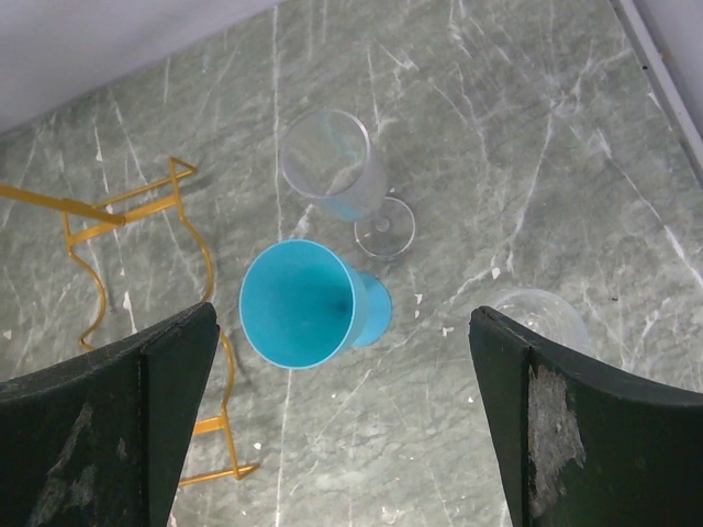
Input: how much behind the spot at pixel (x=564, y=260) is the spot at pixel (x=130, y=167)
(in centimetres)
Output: About 12.6 cm
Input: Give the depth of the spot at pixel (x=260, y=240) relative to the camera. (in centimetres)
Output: About 47.8 cm
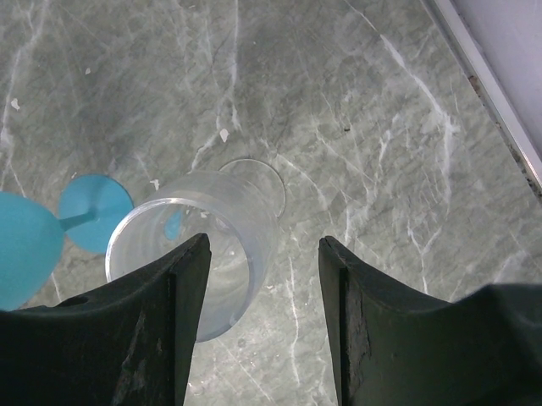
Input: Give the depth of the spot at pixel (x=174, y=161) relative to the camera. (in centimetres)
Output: About 30.0 cm
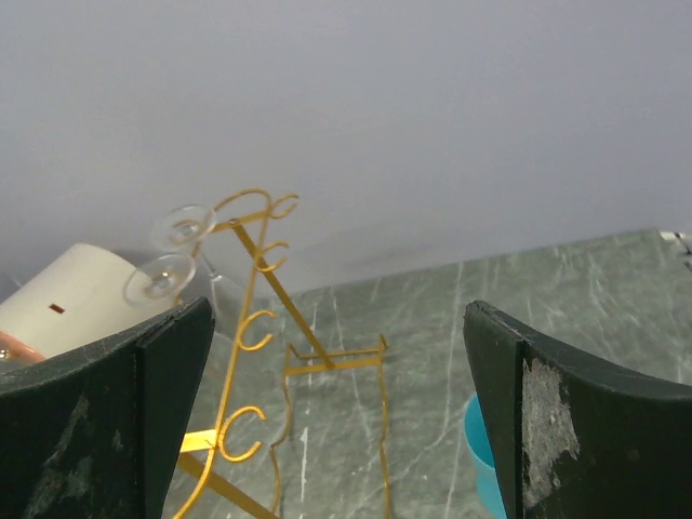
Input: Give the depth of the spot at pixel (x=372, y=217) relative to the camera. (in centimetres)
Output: About 69.8 cm
